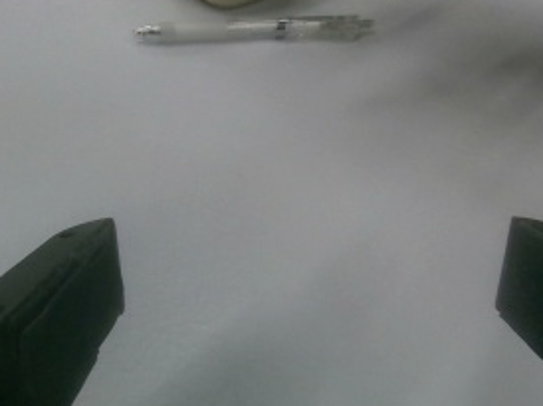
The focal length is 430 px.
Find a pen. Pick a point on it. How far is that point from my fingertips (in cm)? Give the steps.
Where the fingertips would meet: pixel (304, 238), depth: about 11.4 cm
Pen: pixel (254, 30), depth: about 26.2 cm
Forward = object depth - fingertip depth = 26.2 - 11.4 = 14.8 cm
Right of the fingertips: about -1.8 cm
Down from the fingertips: about -11.7 cm
Total distance = sqrt(forward^2 + right^2 + down^2) = sqrt(14.8^2 + (-1.8)^2 + (-11.7)^2) = 19.0 cm
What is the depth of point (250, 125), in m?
0.21
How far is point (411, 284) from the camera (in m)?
0.16
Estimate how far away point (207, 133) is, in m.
0.20
